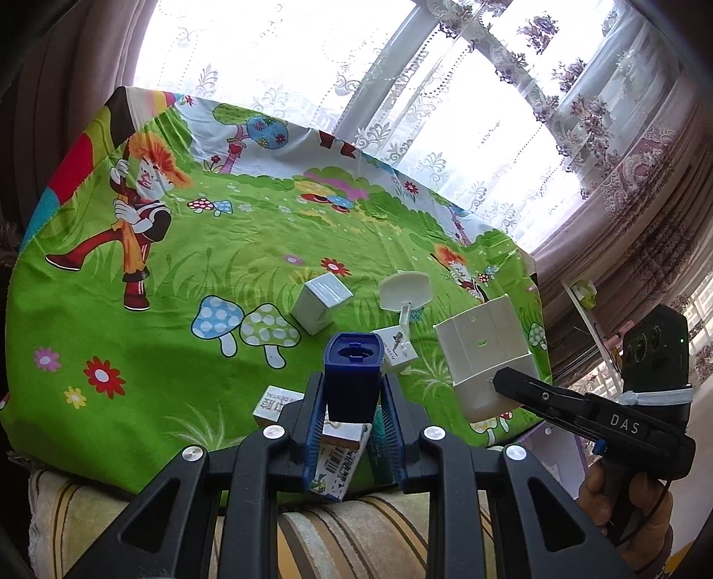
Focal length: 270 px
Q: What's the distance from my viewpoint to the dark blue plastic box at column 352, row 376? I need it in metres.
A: 0.109 m from the camera.
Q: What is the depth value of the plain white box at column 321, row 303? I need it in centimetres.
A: 24.2 cm or so.
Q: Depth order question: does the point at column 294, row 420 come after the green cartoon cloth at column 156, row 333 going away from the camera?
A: No.
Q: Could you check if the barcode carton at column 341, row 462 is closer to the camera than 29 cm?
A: Yes.
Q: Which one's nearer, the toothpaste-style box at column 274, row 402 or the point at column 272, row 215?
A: The toothpaste-style box at column 274, row 402 is nearer the lens.
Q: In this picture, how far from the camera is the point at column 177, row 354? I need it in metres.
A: It's about 0.186 m away.
